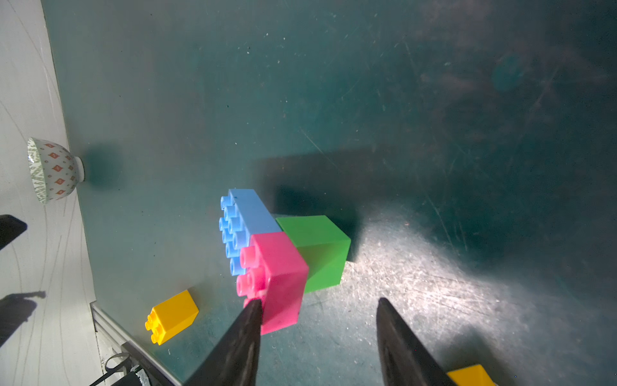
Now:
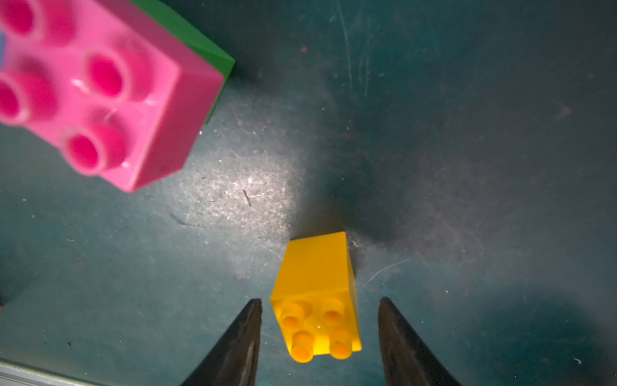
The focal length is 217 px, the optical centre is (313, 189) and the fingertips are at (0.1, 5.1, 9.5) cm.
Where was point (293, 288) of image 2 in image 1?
out of view
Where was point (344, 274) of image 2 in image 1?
out of view
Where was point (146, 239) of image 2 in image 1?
[315, 353]
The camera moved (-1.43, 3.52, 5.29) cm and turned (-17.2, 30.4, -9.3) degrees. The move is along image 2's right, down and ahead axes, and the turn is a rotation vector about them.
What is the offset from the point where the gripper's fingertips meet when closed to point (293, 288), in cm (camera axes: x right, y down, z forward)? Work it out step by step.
In image 1: out of view, so can't triangulate
Depth ~ 8.4 cm
Right of the camera ~ -0.8 cm
Down from the camera ~ 3.6 cm
From the fingertips = (right, down, depth) - fingertips = (-0.8, 3.6, 8.4) - (0.1, 5.1, 9.5) = (-0.9, -1.5, -1.1) cm
If I closed now, would that point be between the fingertips? no
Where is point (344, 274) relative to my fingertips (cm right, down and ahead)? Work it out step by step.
In image 1: out of view, so can't triangulate
Depth ~ 8.7 cm
Right of the camera ~ 1.2 cm
Down from the camera ~ 3.2 cm
From the fingertips = (right, down, depth) - fingertips = (1.2, 3.2, 8.7) - (0.1, 5.1, 9.5) = (1.1, -1.9, -0.8) cm
If I closed now, would that point be between the fingertips? no
